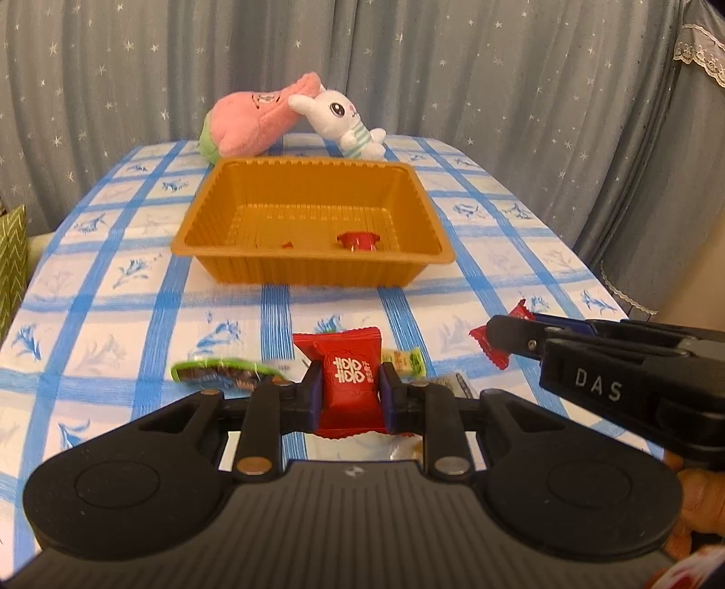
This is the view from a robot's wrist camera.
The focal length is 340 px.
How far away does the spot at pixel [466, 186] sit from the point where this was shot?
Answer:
0.589 m
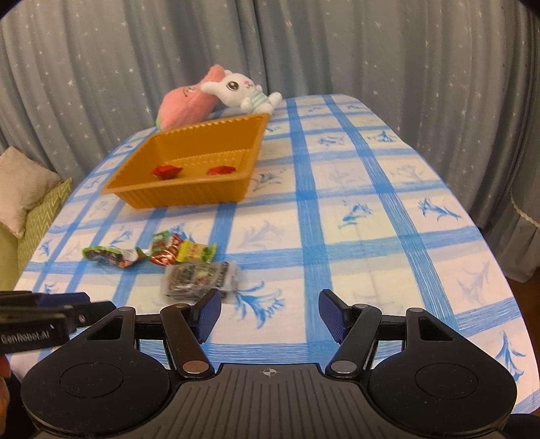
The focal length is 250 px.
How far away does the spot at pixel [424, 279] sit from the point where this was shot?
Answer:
0.219 m
